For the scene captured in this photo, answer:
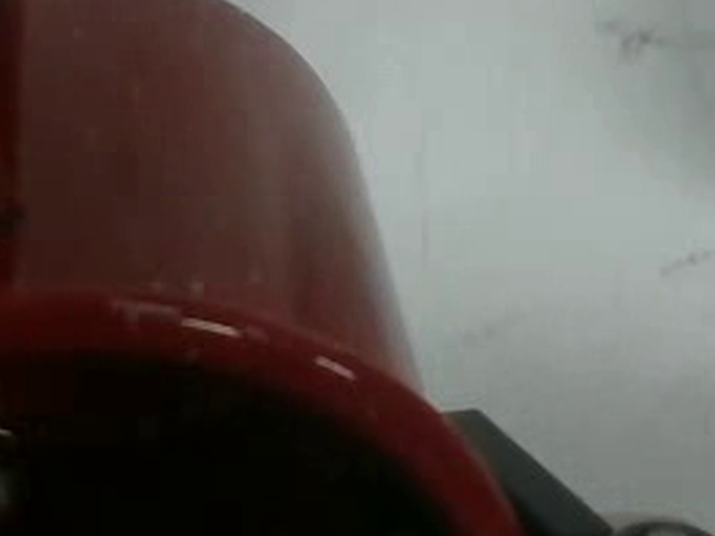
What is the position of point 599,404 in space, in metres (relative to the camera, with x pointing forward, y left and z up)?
(0.319, -0.045, -0.025)

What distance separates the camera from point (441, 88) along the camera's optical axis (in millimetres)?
295

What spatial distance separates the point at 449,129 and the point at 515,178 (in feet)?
0.049

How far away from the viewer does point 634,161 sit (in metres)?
0.301

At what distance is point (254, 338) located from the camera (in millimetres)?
131

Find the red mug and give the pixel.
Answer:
(77, 357)

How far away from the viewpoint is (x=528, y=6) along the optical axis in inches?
11.42

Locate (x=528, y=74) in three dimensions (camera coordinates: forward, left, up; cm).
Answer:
(29.5, -3.0, 3.4)

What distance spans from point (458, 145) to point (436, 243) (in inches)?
0.76

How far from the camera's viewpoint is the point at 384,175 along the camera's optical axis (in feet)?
0.988

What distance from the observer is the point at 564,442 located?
0.322 meters

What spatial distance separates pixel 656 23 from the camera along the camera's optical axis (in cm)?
29.1

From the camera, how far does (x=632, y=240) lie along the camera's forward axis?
306 millimetres
